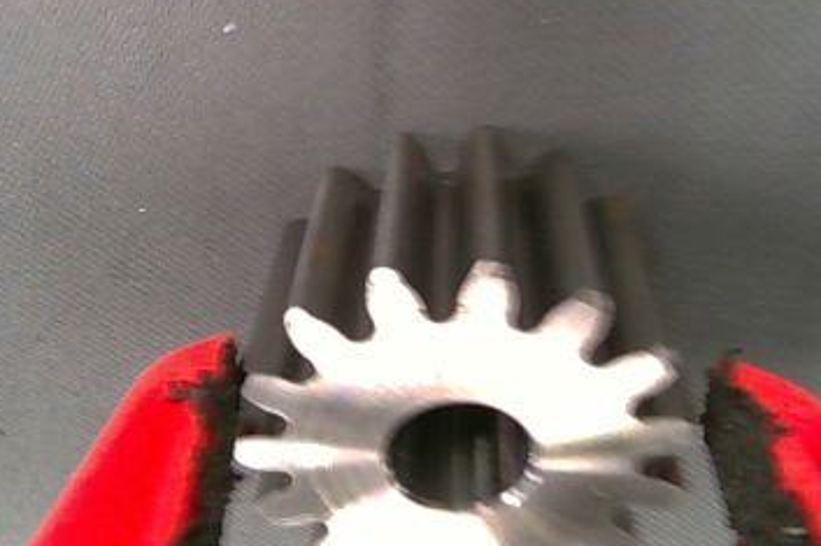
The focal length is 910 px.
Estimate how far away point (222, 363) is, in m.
0.09
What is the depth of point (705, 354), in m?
0.12
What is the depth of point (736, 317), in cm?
12.0
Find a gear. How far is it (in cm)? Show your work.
Pixel: (417, 365)
Endpoints: (262, 376), (670, 497)
Apparent size = √((670 - 262)² + (497 - 376)²) = 426 px
Real size ≈ 4.3 cm
Depth = focal length · real size / apparent size = 910 · 4.3 / 426 = 9.2 cm
